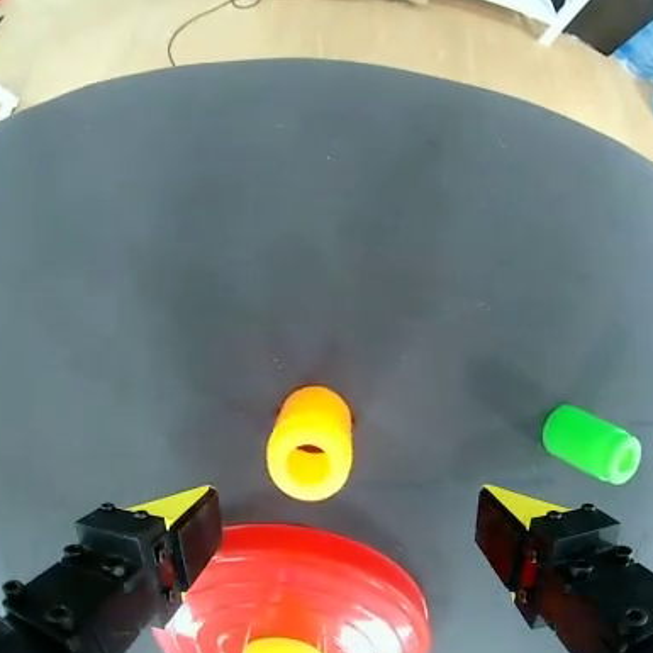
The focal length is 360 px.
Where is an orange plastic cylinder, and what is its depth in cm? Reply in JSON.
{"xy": [307, 453], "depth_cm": 11.4}
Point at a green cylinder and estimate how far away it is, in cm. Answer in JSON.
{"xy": [602, 450], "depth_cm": 12.7}
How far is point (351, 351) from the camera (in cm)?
15.8
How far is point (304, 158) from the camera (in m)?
0.146
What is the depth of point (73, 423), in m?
0.150
